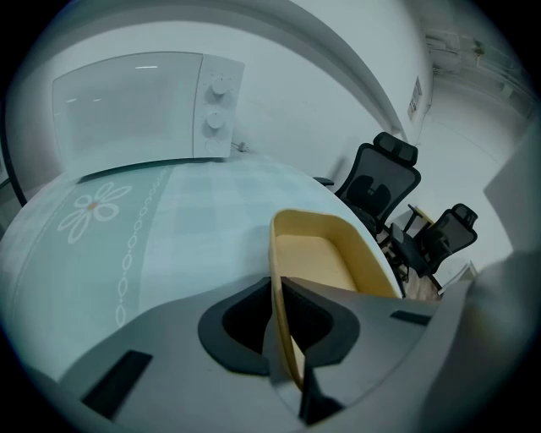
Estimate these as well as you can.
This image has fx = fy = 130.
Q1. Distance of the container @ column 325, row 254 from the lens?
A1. 5.9 inches.

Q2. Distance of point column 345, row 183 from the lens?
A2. 37.5 inches.

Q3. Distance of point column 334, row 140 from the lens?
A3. 34.7 inches.

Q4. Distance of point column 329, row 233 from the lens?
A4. 6.2 inches.

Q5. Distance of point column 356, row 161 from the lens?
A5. 34.6 inches.

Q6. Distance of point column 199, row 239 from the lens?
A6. 5.2 inches.

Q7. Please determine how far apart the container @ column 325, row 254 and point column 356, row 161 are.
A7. 42.3 inches.

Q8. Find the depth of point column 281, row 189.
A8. 10.9 inches.

